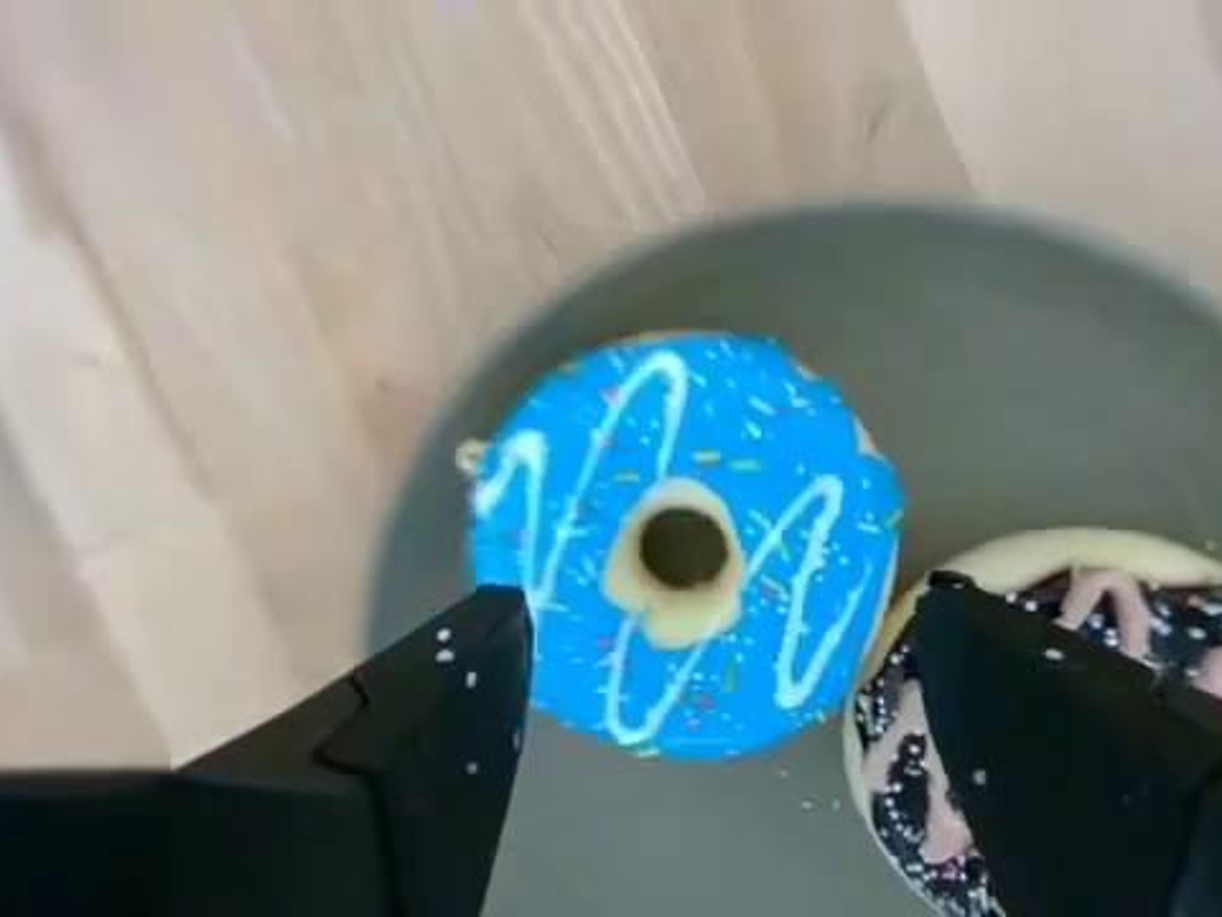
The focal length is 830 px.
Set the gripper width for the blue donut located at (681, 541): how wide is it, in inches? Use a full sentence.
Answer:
The true width of the blue donut located at (681, 541) is 3.3 in.
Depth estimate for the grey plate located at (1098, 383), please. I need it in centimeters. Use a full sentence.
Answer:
In this image, the depth of the grey plate located at (1098, 383) is roughly 16.1 cm.
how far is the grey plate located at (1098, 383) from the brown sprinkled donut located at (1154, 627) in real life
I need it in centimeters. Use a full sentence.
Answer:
Between the brown sprinkled donut located at (1154, 627) and the grey plate located at (1098, 383), the distance is 4.8 cm.
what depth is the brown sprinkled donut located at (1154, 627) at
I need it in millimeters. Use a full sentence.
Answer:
The z-distance from the camera to the brown sprinkled donut located at (1154, 627) is 147 mm.
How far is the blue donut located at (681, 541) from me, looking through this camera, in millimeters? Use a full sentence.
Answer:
The blue donut located at (681, 541) appears at a camera distance of 161 mm.
